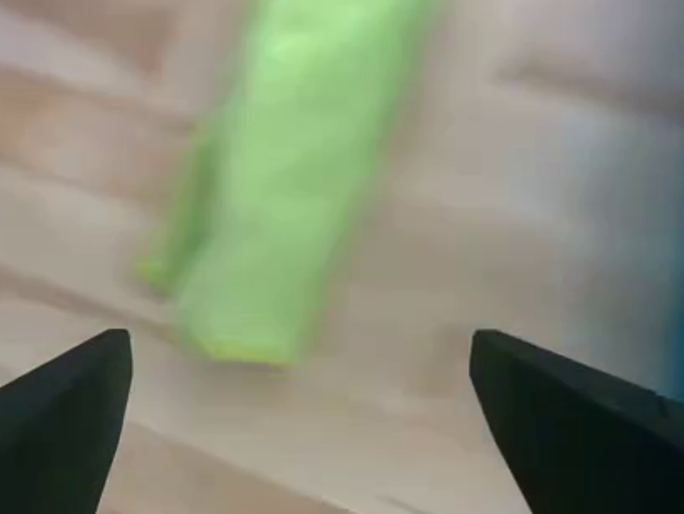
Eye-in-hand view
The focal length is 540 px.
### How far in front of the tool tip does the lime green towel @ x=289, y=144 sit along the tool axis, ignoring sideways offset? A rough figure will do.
10 centimetres

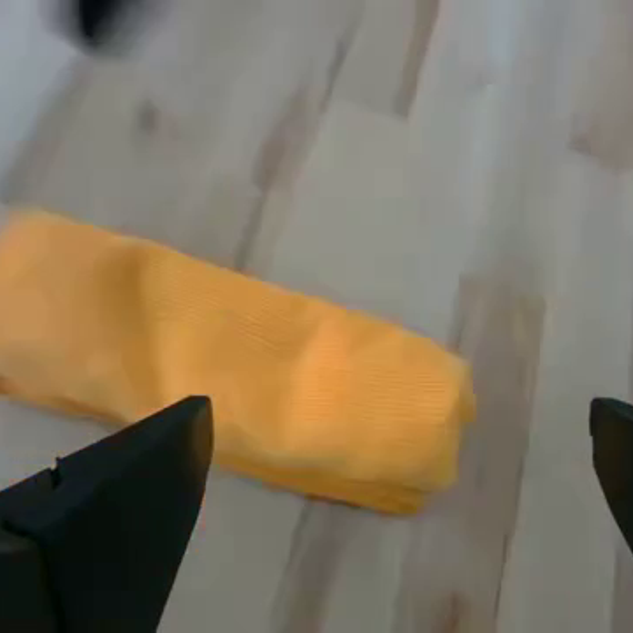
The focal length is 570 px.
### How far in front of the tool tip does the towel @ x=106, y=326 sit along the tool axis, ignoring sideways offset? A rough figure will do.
10 centimetres

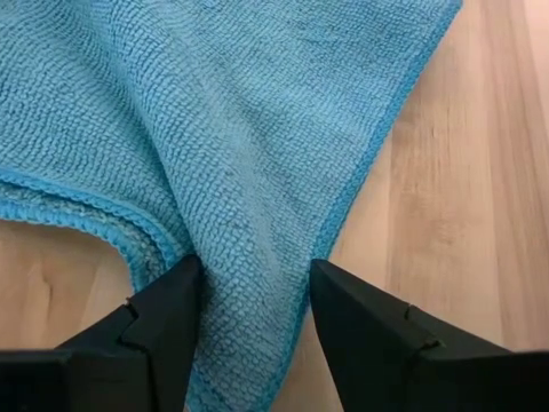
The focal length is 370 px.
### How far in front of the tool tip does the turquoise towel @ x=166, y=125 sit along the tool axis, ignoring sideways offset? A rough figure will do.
1 centimetre

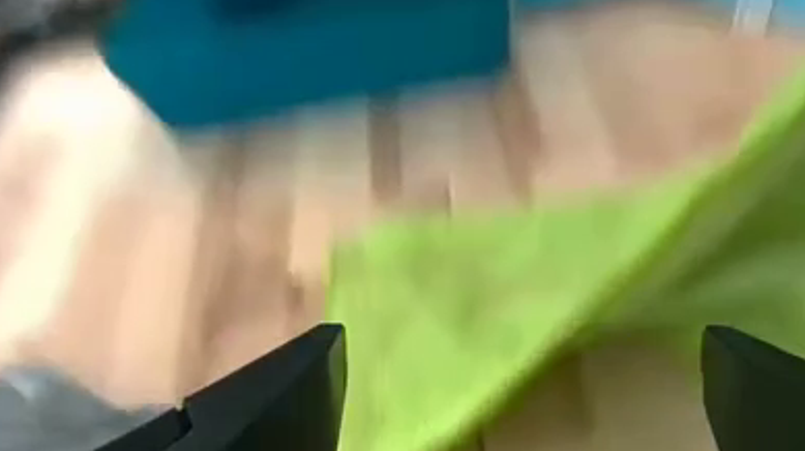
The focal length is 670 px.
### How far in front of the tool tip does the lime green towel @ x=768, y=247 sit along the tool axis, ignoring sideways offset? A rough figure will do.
15 centimetres

